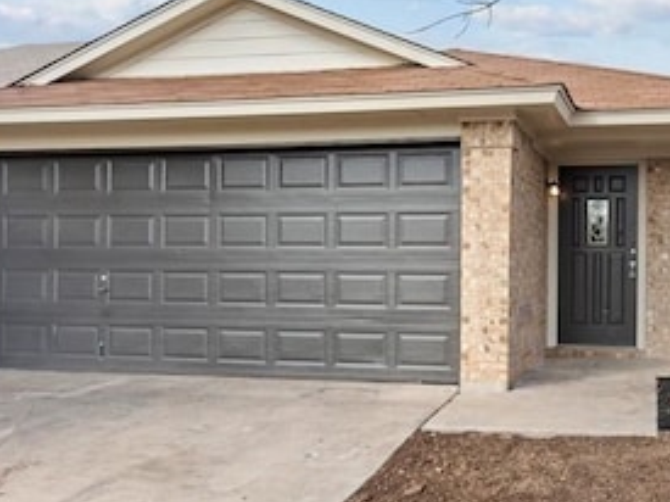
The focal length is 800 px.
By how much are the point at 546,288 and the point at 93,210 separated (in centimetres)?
514

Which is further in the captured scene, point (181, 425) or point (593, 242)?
point (593, 242)

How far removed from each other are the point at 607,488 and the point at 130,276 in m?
5.88

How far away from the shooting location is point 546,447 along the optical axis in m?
5.30

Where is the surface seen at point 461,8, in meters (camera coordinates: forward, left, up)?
(3.88, -0.64, 1.21)

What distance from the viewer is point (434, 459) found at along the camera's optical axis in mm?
5202

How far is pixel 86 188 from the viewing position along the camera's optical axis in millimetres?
9042

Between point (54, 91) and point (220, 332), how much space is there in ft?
10.6

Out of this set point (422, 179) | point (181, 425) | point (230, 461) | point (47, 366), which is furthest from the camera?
point (47, 366)

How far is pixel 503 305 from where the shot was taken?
7.25m

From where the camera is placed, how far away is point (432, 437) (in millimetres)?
5725

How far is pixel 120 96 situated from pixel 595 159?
5.31 metres

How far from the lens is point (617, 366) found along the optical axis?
8.51m

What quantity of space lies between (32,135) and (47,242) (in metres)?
1.15

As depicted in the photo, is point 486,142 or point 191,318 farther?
point 191,318

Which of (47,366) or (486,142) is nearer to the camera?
(486,142)

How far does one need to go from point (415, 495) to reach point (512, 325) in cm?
317

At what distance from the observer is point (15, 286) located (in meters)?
9.39

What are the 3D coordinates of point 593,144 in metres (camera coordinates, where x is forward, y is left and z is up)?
(8.72, -2.96, 1.21)

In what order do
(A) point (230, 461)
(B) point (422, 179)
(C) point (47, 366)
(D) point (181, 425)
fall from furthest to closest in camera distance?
(C) point (47, 366) > (B) point (422, 179) > (D) point (181, 425) > (A) point (230, 461)

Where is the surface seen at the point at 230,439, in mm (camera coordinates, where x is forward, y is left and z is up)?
(5947, 703, -1338)

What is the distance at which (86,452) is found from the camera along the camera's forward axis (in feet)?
19.0

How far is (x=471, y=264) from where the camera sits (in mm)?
7358
